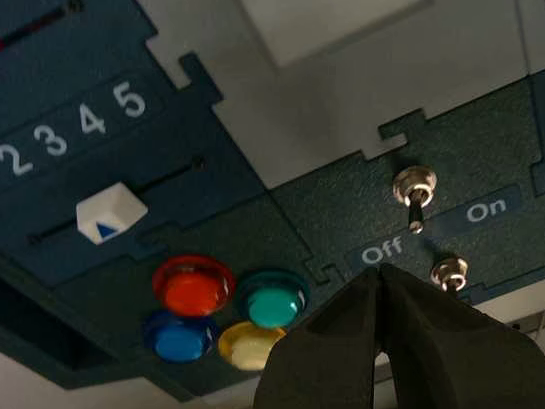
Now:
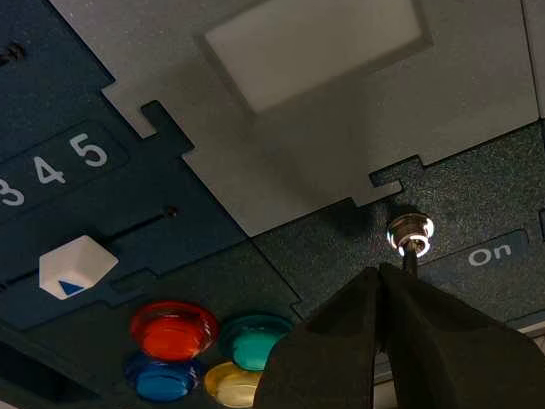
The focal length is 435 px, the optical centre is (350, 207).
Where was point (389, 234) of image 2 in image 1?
[395, 187]
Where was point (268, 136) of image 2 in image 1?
[289, 88]
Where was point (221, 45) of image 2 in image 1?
[252, 2]
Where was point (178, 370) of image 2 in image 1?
[195, 329]
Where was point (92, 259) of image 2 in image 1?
[126, 205]
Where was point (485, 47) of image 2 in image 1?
[479, 6]
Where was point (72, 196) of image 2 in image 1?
[110, 145]
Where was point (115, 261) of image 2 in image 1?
[146, 210]
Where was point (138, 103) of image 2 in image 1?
[177, 55]
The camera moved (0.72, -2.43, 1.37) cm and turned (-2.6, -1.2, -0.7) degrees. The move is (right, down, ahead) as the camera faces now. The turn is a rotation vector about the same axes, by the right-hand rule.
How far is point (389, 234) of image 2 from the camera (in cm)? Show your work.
Match in image 1: (395, 187)
Lens distortion: small
Corrected for the turn = (395, 187) rotated by (2.6, 1.2, 0.7) degrees = (405, 168)
Disparity in y = 168 - 234 = -66 px
Pixels from centre = 168 - 207 = -39 px
Depth = (focal length * move down - pixels from centre * move ahead) / disparity = (435 * (-2.43) - (-39) * 1.37) / (-66) = (-1057.05 - (-53.43)) / (-66) = -1003.62 / (-66) = 15.2 cm
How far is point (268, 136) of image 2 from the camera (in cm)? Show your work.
Match in image 1: (289, 88)
Lens distortion: small
Corrected for the turn = (289, 88) rotated by (2.6, 1.2, 0.7) degrees = (299, 66)
Disparity in y = 66 - 136 = -70 px
Pixels from centre = 66 - 207 = -141 px
Depth = (focal length * move down - pixels from centre * move ahead) / disparity = (435 * (-2.43) - (-141) * 1.37) / (-70) = (-1057.05 - (-193.17)) / (-70) = -863.88 / (-70) = 12.3 cm
